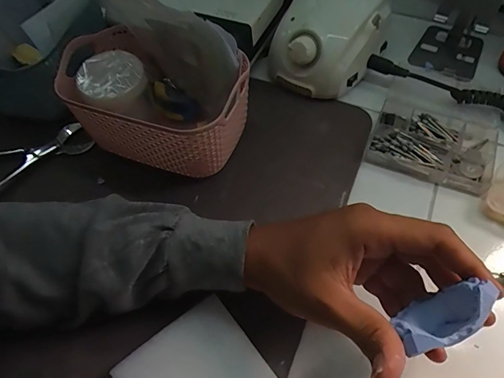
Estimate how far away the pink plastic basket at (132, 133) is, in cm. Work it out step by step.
Endpoints: (54, 80), (246, 122)
Actual size ≈ 19.6 cm
Size in the image = √((246 − 54)² + (122 − 80)²) = 197 px
Focal length ≈ 380 px
Depth = focal length × actual size ÷ size in the image = 380 × 19.6 ÷ 197 = 37.8 cm
